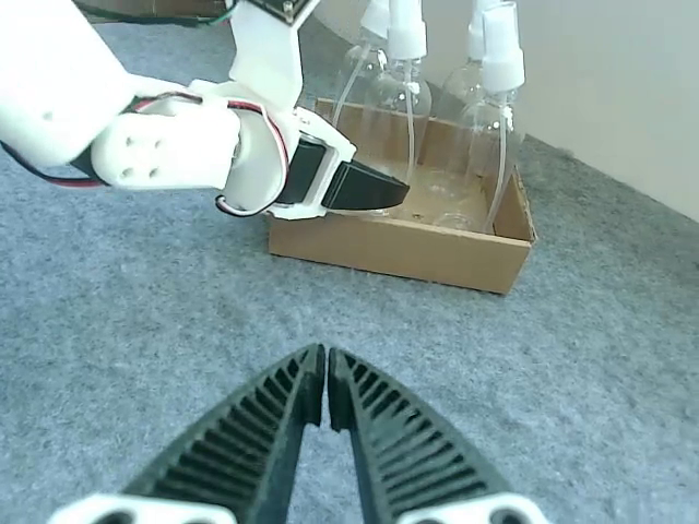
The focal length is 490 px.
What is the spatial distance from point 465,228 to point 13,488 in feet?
0.926

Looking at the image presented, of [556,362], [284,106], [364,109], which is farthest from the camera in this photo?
[364,109]

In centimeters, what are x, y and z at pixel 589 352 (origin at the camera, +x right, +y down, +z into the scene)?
(12.9, 5.1, 28.0)

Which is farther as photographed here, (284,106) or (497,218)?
(497,218)

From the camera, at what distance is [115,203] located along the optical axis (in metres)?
0.318

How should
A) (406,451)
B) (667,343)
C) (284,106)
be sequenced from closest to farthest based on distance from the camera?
(406,451)
(284,106)
(667,343)

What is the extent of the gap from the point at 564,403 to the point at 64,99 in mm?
246

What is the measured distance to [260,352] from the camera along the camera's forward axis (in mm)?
247

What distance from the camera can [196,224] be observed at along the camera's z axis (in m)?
0.315

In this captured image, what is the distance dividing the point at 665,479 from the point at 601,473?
0.103 feet

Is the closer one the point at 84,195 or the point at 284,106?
the point at 284,106

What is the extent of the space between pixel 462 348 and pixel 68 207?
0.254 metres

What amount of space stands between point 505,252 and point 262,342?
0.473ft

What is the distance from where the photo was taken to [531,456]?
0.225 meters

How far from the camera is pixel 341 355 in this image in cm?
12.0

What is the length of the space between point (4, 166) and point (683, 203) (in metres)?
0.515

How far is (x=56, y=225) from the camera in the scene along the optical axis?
294 mm

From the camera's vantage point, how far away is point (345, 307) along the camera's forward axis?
0.917 ft

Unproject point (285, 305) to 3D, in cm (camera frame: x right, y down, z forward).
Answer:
(-4.3, 2.4, 27.4)

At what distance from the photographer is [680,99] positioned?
1.286 ft

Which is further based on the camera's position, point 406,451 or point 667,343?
point 667,343

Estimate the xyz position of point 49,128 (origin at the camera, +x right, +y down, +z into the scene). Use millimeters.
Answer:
(-83, -36, 131)

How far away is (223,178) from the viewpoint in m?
0.192
